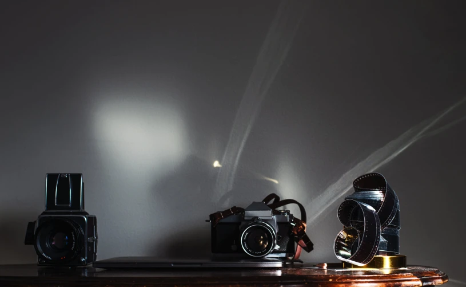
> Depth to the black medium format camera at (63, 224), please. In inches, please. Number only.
50.4
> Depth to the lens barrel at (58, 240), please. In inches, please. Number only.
50.6
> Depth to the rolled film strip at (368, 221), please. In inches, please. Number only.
46.2
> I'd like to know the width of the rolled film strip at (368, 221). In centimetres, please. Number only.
10.3
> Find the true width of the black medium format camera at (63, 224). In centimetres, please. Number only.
11.9
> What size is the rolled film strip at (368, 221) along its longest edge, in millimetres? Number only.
155
